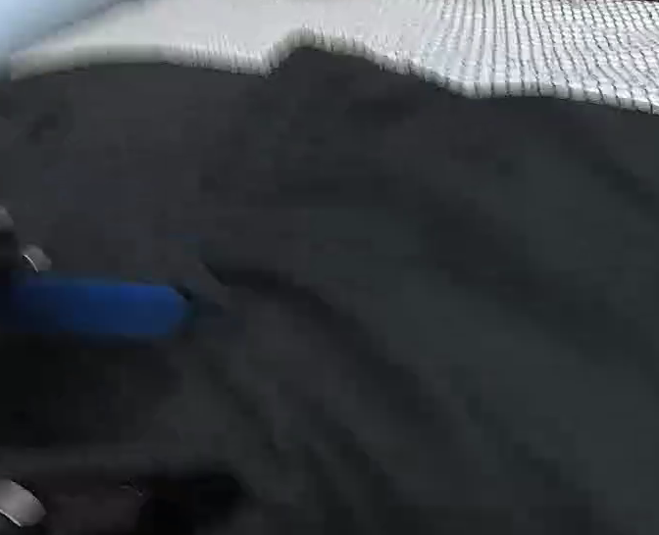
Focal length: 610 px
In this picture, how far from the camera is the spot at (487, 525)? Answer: Its depth is about 12.4cm.
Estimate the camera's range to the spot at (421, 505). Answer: The spot at (421, 505) sits about 13.2cm away.
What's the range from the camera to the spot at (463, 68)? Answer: Estimated at 34.0cm.
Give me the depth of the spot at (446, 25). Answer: The spot at (446, 25) sits about 40.6cm away.
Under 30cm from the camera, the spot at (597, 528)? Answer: Yep.
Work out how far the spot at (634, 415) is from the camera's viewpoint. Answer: Roughly 12.5cm from the viewpoint.
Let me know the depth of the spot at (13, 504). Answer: I'd estimate 10.8cm.
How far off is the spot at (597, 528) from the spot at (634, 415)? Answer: ~3.0cm
